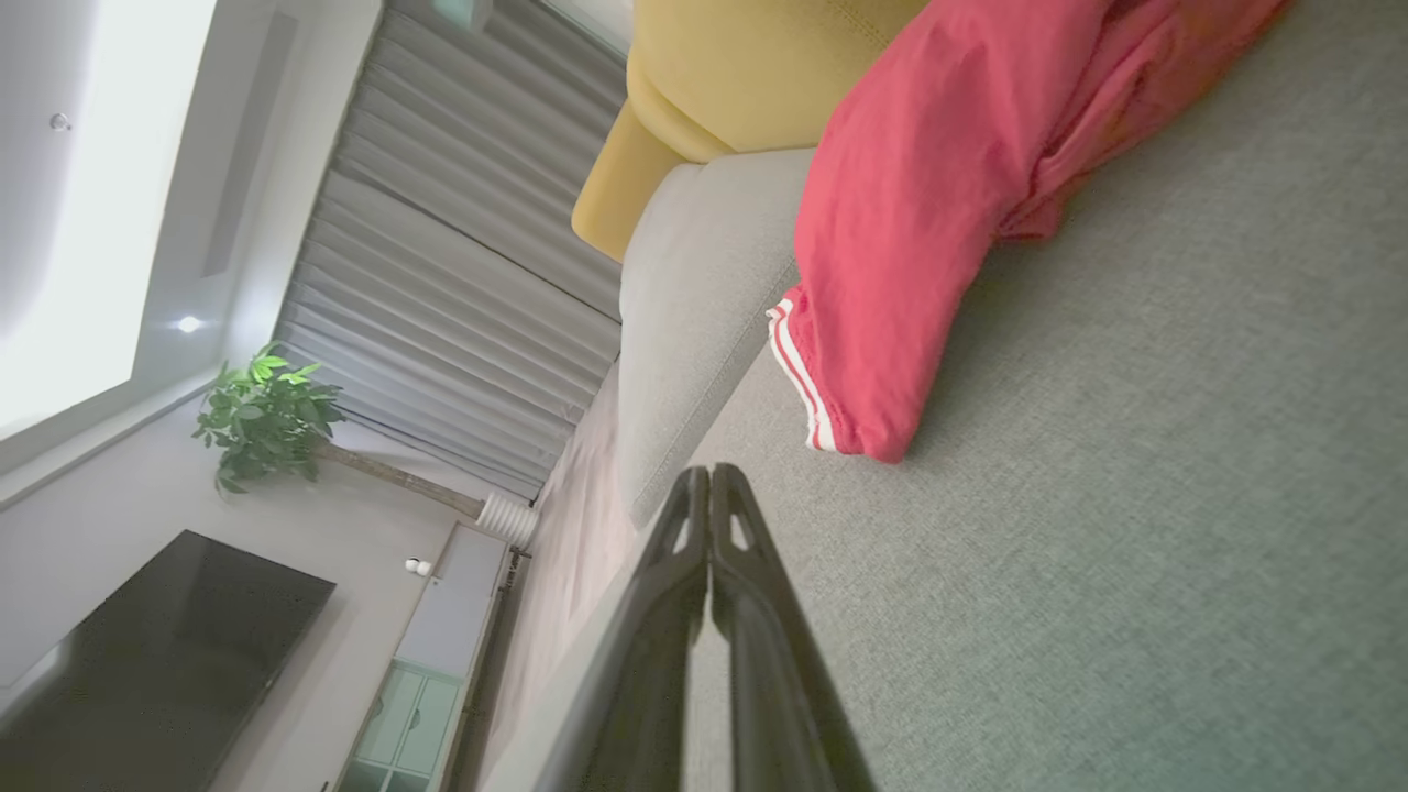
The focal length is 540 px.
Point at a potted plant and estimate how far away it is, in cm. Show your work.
Location: (265, 414)
Edges: (235, 493), (295, 366)
Size in the image = sqrt((295 - 235)^2 + (493 - 366)^2) = 140 px
Physical size: about 80.6 cm
Distance from the camera = focal length * physical size / size in the image = 540 * 80.6 / 140 = 310.9 cm
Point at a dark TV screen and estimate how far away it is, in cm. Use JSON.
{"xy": [142, 649], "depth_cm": 205.9}
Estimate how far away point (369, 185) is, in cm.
340.4
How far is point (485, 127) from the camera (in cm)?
337.1
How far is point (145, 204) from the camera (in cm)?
254.1
